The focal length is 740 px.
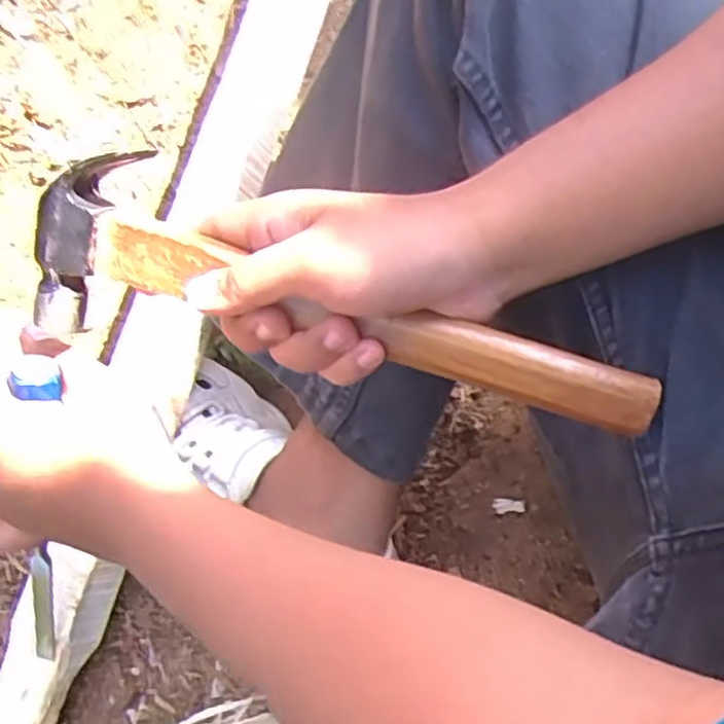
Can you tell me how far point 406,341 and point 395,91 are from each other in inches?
6.09

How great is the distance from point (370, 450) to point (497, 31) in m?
0.24

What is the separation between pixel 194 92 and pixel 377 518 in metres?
0.39

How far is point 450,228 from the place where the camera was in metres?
0.29

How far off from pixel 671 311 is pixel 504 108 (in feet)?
0.40

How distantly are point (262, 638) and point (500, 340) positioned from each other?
152 millimetres

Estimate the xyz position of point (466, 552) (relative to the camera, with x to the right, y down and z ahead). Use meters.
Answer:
(0.077, 0.140, 0.542)

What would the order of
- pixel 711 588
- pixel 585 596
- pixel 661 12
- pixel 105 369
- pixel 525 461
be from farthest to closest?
1. pixel 105 369
2. pixel 525 461
3. pixel 585 596
4. pixel 661 12
5. pixel 711 588

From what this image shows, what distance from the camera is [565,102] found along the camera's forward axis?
348 millimetres

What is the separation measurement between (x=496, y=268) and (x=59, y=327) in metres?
0.21

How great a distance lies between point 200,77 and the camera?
623 mm

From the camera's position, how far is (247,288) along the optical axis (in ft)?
0.98

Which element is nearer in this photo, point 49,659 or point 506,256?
point 506,256

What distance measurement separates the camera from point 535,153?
0.29 metres

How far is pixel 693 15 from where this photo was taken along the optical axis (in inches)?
13.35

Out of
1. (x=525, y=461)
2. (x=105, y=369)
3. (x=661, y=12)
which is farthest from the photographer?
(x=105, y=369)

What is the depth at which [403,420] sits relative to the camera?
0.45m

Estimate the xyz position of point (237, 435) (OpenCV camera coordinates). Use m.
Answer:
(-0.090, 0.053, 0.530)

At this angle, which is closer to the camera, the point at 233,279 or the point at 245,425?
the point at 233,279

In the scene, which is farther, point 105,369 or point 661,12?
point 105,369

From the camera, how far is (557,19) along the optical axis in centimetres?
33.8

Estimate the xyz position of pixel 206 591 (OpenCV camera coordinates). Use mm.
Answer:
(-58, 86, 276)

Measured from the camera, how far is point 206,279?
1.049 ft
